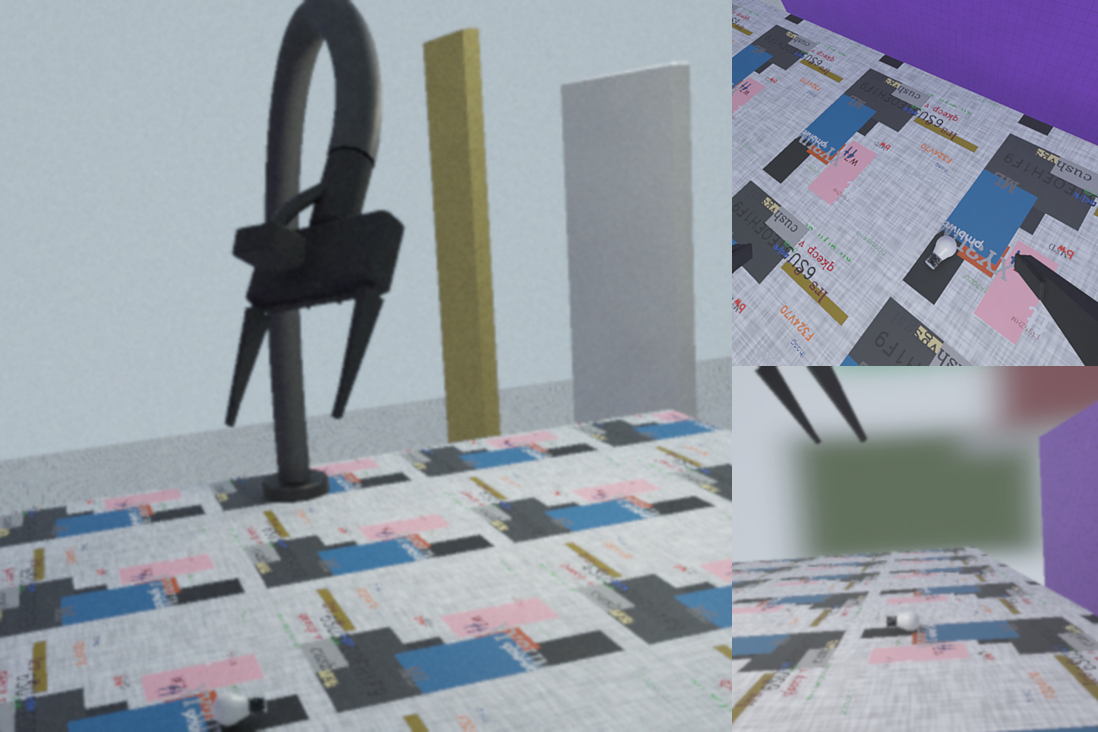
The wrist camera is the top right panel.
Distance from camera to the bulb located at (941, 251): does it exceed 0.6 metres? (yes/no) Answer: no
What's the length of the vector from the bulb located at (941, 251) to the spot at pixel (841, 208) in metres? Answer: Somewhere around 0.151 metres.
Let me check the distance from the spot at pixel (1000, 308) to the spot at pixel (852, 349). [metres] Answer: Looks like 0.165 metres.
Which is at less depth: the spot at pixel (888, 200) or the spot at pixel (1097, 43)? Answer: Should be the spot at pixel (888, 200).
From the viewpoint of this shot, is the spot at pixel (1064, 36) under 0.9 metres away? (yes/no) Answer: yes
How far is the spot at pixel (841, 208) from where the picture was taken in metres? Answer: Its depth is about 0.392 metres.
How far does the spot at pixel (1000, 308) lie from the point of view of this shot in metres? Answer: 0.312 metres or so.
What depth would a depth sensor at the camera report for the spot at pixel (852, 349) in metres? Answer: Looks like 0.310 metres.
